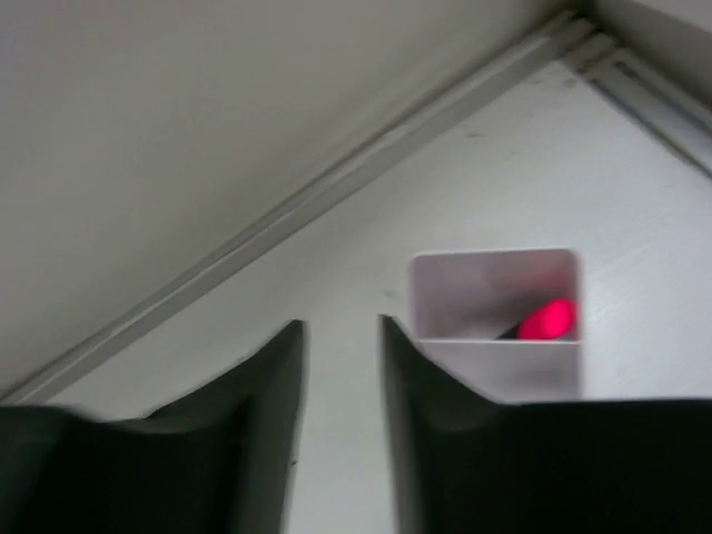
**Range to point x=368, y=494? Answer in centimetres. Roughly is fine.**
About 35 cm from the camera.

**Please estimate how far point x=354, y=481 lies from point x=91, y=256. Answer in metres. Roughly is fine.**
Close to 0.32 m.

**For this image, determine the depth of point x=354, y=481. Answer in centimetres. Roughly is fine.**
Looks like 36 cm.

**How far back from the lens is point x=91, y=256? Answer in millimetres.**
It's about 419 mm away.

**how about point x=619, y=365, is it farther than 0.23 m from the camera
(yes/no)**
yes

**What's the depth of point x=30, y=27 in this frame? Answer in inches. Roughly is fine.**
10 in.

